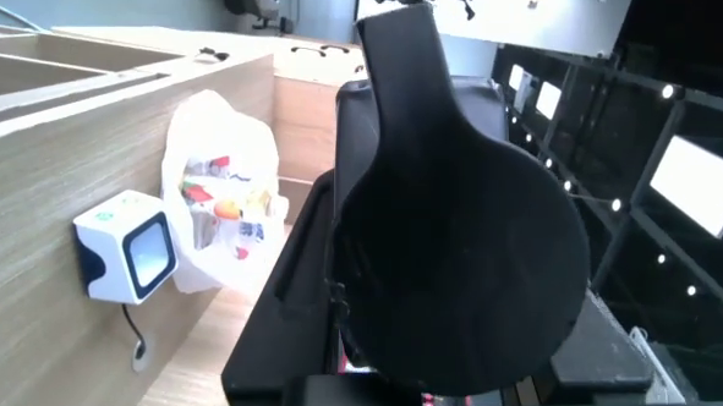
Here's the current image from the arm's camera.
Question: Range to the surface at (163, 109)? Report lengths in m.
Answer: 0.572 m or so.

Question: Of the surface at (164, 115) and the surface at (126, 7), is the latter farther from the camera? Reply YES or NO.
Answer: YES

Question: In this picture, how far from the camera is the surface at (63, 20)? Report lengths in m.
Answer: 1.205 m from the camera.

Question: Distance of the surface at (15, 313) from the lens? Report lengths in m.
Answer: Somewhere near 0.397 m.

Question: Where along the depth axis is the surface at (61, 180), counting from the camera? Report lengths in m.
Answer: Maybe 0.420 m.

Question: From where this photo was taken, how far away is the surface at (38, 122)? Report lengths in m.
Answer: About 0.381 m.

